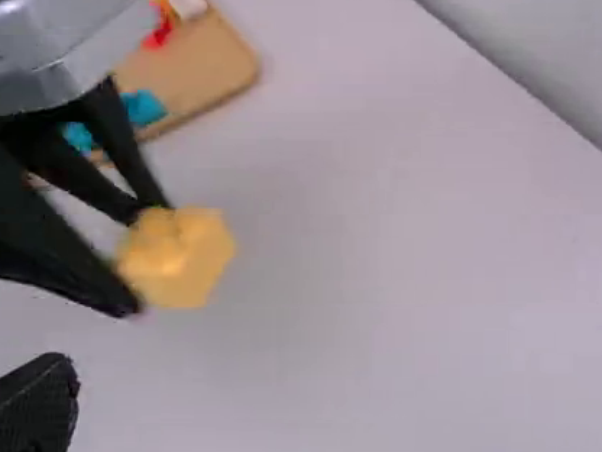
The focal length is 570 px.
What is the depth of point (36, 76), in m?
0.13
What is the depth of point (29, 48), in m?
0.12
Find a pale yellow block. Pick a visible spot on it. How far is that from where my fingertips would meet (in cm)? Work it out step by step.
Where the fingertips would meet: pixel (351, 383), depth ≈ 9.5 cm
Pale yellow block: pixel (177, 251), depth ≈ 19.7 cm
Forward = object depth - fingertip depth = 19.7 - 9.5 = 10.2 cm
Right of the fingertips ≈ -6.0 cm
Down from the fingertips ≈ -0.8 cm
Straight-line distance = sqrt(forward^2 + right^2 + down^2) = sqrt(10.2^2 + (-6.0)^2 + (-0.8)^2) = 11.9 cm
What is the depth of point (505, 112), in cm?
49.3
